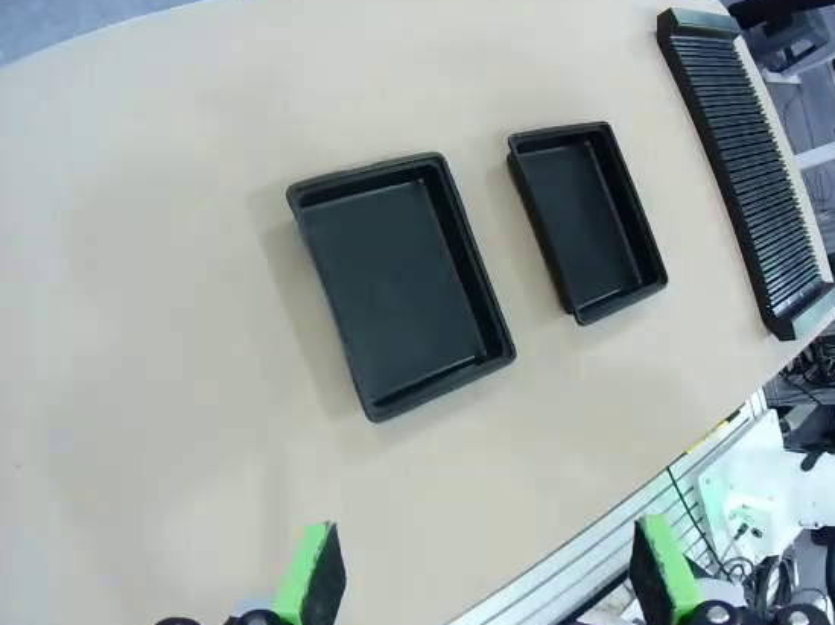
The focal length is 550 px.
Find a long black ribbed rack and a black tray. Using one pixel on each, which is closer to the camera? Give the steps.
Long black ribbed rack: at (793, 294), depth ≈ 70.5 cm
Black tray: at (387, 234), depth ≈ 44.1 cm
Compare the depths: 44.1 < 70.5
Answer: black tray
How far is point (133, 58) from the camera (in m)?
0.333
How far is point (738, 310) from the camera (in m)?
0.666
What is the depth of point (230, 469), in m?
0.372
